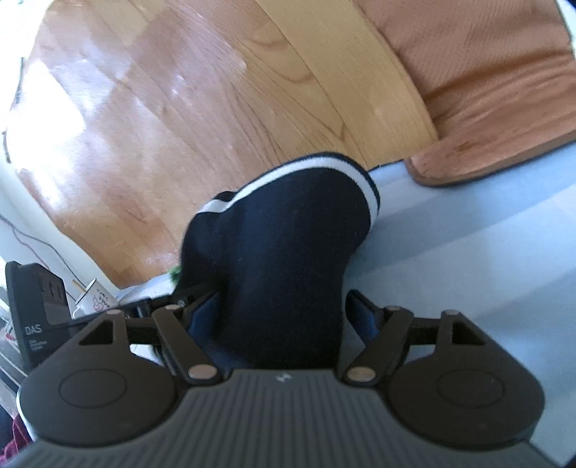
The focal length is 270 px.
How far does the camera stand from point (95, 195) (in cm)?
38.6

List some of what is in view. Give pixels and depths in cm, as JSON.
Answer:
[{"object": "brown cushion", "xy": [486, 72], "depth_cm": 17.8}, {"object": "white cup", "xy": [94, 295], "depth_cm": 48.0}]

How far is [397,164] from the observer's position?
0.885 feet

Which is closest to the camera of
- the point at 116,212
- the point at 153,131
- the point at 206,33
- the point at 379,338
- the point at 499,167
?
the point at 379,338

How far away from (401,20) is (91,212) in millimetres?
557

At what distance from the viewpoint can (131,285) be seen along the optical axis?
1.777 ft

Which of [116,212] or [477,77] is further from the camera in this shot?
[116,212]

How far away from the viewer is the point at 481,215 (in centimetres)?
16.0

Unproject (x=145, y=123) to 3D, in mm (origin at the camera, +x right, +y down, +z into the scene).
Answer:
(-181, -144, 295)

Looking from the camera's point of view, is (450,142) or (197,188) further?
(197,188)

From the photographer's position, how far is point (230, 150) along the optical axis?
0.306 metres

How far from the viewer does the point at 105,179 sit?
361 mm

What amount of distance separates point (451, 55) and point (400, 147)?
0.387 feet

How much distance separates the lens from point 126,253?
472mm

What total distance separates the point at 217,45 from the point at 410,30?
195 millimetres

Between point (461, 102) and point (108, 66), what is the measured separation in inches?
16.51

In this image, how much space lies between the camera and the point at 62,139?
1.034 ft

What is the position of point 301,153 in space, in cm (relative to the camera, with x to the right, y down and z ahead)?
(1.7, -8.9, 29.1)
